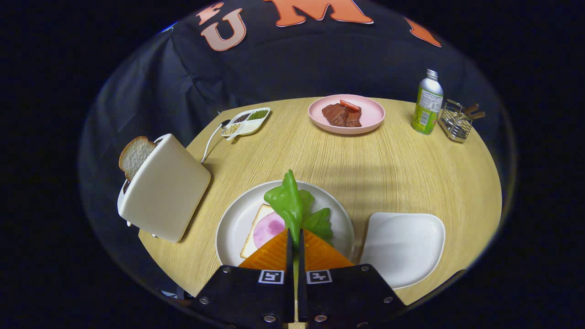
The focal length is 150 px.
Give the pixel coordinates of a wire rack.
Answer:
(456,121)

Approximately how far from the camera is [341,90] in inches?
20.36

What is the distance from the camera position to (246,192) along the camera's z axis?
24.0cm

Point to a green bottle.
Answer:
(428,103)

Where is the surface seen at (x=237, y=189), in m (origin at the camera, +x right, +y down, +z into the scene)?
(-0.123, 0.046, 0.294)

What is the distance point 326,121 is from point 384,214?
294 mm

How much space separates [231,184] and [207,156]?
0.19 meters

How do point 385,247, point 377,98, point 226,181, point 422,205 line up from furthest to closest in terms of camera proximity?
point 377,98, point 226,181, point 422,205, point 385,247

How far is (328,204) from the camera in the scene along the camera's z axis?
0.684 ft

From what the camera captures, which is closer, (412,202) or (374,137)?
(412,202)

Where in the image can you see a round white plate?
(231, 223)

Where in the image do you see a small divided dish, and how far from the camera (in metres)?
(247, 122), 0.453 metres

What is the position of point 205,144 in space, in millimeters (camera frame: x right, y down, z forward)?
(-338, -110, 474)

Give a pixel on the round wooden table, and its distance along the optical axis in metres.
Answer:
[411,178], 0.213 metres

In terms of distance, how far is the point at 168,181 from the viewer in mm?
202

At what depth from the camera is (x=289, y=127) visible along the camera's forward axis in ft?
1.31

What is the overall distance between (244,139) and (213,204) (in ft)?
0.77

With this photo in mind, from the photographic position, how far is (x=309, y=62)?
446mm

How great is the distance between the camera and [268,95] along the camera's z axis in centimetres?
68.2

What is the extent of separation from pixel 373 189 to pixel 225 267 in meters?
0.23

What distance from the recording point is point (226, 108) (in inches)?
33.13

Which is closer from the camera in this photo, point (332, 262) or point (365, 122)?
point (332, 262)

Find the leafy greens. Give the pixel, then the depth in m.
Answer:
(293, 205), 0.155 m
